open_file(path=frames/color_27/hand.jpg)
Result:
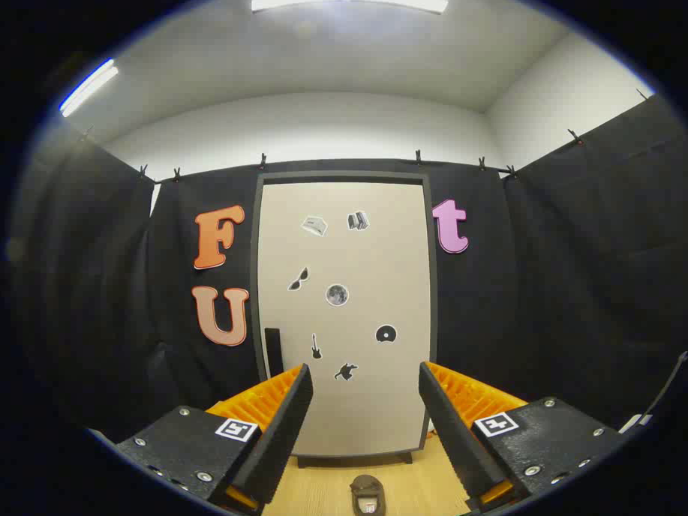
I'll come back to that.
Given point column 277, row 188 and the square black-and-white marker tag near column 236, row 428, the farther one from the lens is point column 277, row 188.
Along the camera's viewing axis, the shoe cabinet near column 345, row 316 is 0.435 m out.
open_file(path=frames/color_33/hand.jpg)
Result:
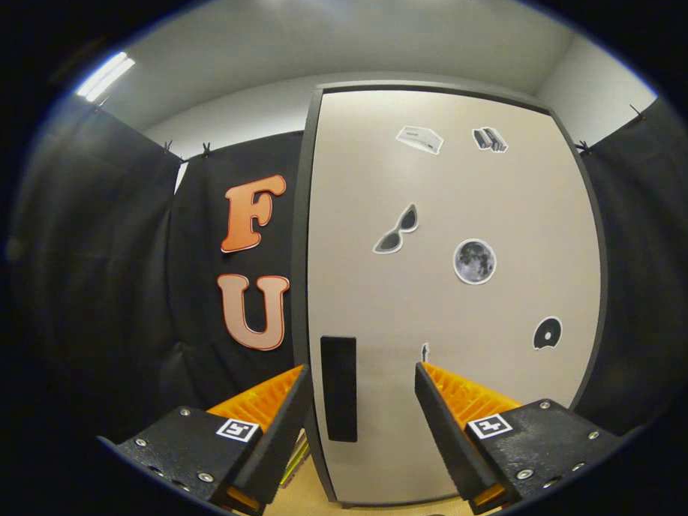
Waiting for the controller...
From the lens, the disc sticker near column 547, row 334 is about 0.165 m away.
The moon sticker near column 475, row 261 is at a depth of 0.190 m.
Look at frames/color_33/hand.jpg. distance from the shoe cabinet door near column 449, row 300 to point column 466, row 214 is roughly 0.089 m
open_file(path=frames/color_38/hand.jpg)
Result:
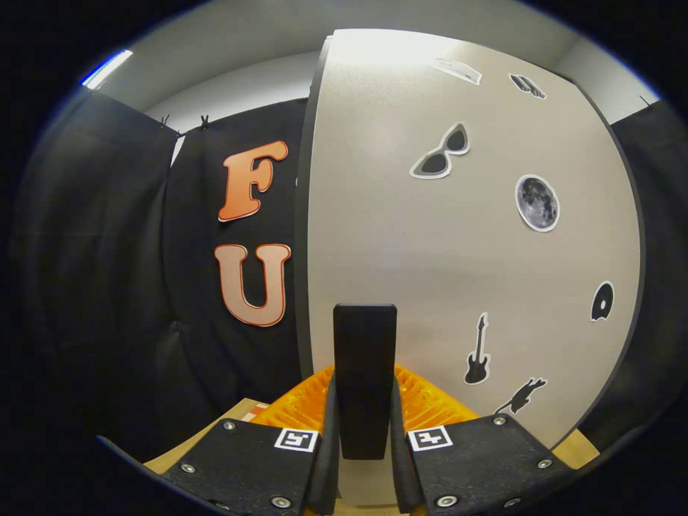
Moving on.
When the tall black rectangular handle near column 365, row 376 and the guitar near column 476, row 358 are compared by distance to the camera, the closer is the tall black rectangular handle.
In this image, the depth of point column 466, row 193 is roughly 0.127 m.
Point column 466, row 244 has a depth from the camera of 0.128 m.
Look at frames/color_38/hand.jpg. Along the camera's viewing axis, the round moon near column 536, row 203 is 0.117 m out.
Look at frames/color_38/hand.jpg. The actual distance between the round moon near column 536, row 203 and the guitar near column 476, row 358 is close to 0.121 m.
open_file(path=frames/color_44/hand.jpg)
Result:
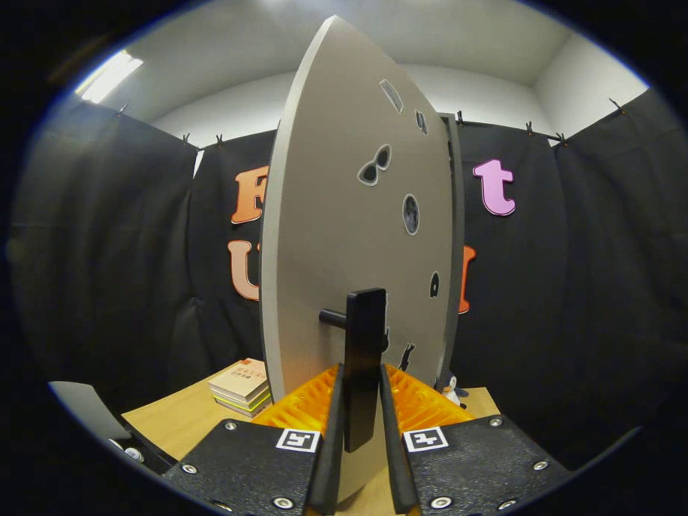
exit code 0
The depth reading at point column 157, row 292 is 0.859 m.
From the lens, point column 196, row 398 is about 0.553 m away.
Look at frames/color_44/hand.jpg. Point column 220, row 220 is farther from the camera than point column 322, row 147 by 0.872 m.
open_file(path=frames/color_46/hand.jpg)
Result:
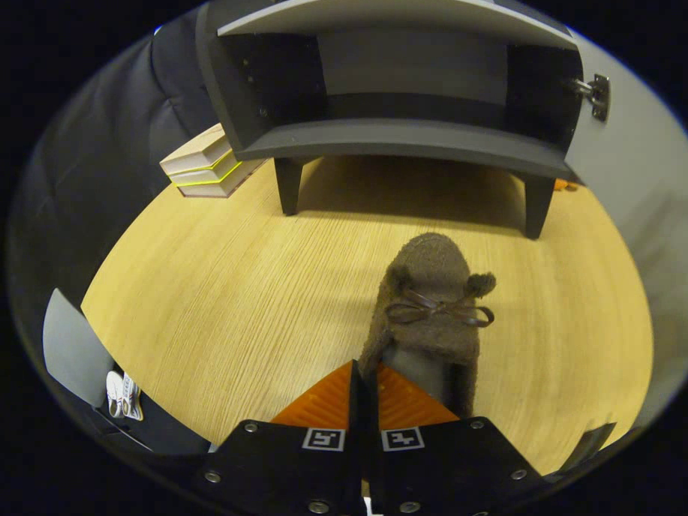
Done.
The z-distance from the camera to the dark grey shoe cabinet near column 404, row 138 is 0.174 m.
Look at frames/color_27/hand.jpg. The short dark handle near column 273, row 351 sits 0.405 m from the camera.
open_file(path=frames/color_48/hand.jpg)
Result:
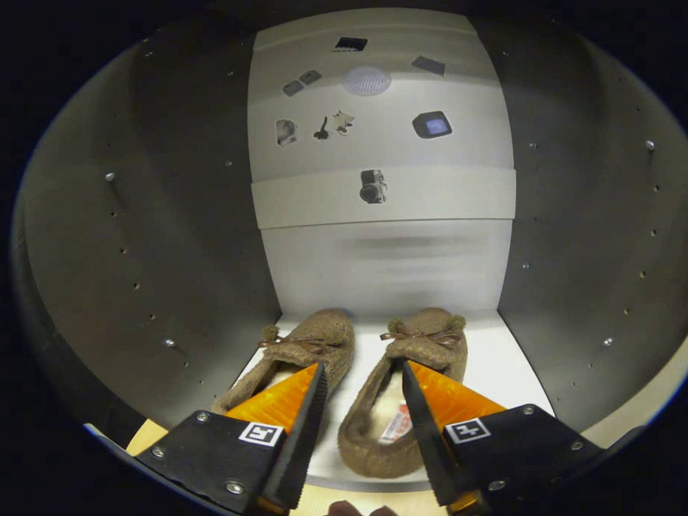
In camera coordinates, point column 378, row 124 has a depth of 0.247 m.
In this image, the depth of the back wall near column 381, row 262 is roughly 0.302 m.
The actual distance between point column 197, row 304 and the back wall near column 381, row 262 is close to 0.216 m.
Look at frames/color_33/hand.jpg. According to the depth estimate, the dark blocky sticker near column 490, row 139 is 0.204 m from the camera.
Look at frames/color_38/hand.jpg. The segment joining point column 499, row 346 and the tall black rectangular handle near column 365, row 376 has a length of 0.091 m.
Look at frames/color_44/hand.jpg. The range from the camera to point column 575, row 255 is 0.639 m.
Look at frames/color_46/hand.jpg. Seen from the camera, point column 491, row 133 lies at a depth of 0.173 m.
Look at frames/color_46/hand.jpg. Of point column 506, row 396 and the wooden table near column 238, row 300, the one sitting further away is the wooden table near column 238, row 300.
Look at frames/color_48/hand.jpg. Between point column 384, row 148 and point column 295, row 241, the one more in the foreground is point column 384, row 148.
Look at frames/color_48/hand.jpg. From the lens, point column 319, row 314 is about 0.286 m away.
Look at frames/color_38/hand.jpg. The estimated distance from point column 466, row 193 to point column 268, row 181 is 0.717 m.
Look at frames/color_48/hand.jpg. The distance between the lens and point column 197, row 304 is 0.198 m.
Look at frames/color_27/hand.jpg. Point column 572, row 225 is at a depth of 0.638 m.
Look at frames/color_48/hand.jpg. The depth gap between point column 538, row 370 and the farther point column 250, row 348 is 0.107 m.
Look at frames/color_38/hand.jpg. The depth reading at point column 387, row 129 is 0.136 m.
